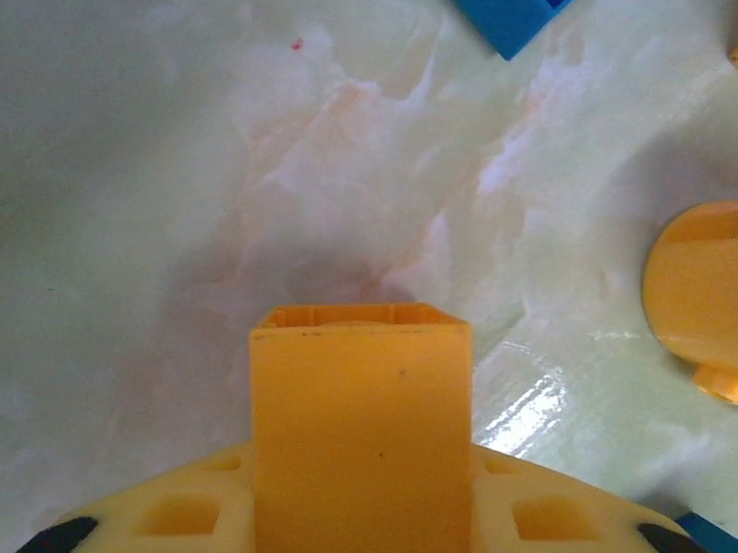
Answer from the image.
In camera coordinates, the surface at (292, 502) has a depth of 0.064m.
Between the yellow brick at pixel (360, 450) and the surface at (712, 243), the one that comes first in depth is the yellow brick at pixel (360, 450).
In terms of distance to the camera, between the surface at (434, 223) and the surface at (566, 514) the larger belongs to the surface at (434, 223).
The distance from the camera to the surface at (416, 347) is 0.064m.
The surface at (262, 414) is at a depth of 0.062m.
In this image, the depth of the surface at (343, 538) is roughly 0.064m.
